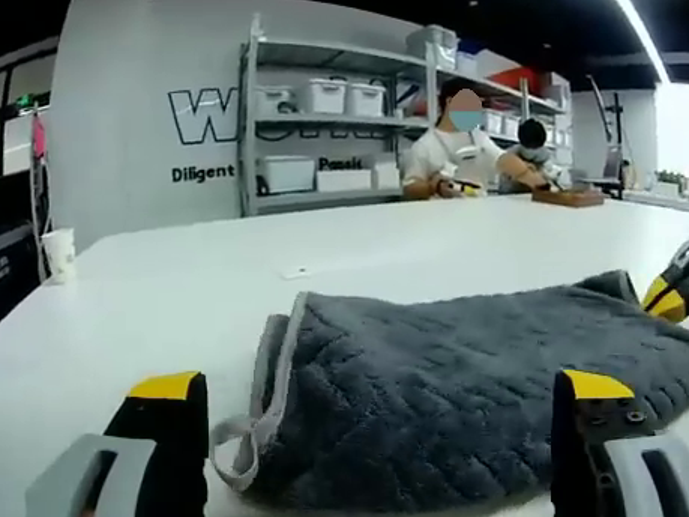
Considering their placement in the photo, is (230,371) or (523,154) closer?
(230,371)

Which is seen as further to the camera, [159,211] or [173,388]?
[159,211]

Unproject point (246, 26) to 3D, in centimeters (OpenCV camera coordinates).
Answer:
(-92.2, -199.2, 215.0)

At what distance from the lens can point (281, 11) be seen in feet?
7.305

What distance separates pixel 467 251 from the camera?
507 millimetres

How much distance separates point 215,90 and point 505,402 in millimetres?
2780

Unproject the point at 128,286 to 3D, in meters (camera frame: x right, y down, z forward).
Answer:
(-0.326, 0.047, 0.397)

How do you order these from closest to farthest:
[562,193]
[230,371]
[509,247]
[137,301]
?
[230,371]
[137,301]
[509,247]
[562,193]

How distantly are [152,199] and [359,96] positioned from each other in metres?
1.807

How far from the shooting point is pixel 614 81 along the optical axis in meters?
3.502

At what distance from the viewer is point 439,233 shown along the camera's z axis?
652mm

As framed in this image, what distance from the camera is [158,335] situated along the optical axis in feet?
0.886

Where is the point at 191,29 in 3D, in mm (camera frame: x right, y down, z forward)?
(-1368, -1876, 1940)

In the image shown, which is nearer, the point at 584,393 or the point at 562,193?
the point at 584,393

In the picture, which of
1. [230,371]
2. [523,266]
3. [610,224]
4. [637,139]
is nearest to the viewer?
[230,371]

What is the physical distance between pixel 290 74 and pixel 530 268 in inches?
105.42

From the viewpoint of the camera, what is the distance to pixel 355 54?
214.3 centimetres

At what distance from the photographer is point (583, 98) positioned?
4.216 m

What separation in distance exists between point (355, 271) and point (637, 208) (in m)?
1.470

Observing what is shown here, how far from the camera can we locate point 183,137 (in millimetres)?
2197

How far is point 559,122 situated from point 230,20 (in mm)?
4655

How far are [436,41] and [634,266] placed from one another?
2.851m

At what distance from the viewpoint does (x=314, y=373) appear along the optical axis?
6.39 inches
